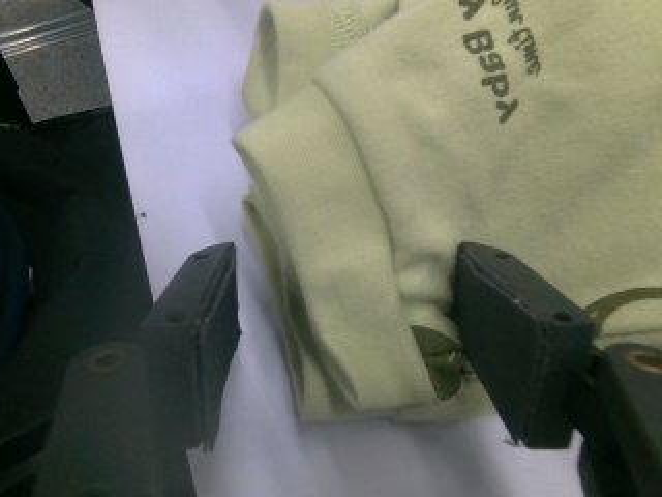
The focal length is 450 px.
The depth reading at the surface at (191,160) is 14 cm.
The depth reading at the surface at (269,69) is 14 cm.
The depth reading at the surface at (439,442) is 11 cm.
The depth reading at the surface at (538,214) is 11 cm.
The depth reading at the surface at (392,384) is 10 cm.
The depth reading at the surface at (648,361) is 6 cm.
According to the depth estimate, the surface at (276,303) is 12 cm from the camera.
